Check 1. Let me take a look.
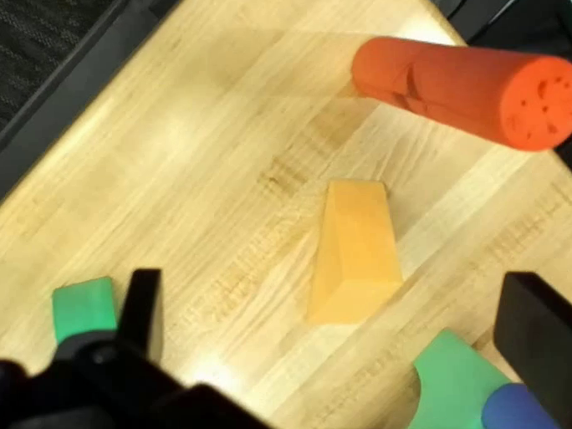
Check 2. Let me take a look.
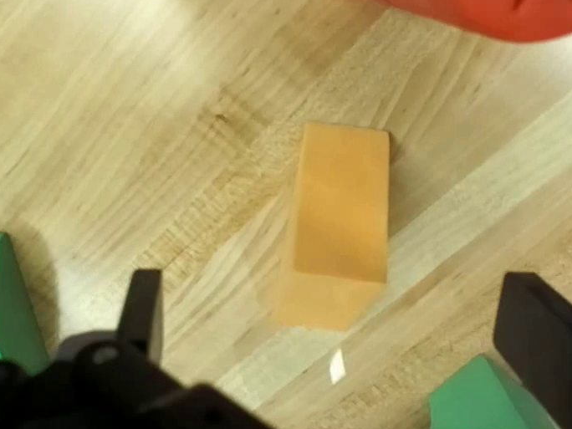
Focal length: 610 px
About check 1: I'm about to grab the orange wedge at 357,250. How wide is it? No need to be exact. That'd be about 5 cm.
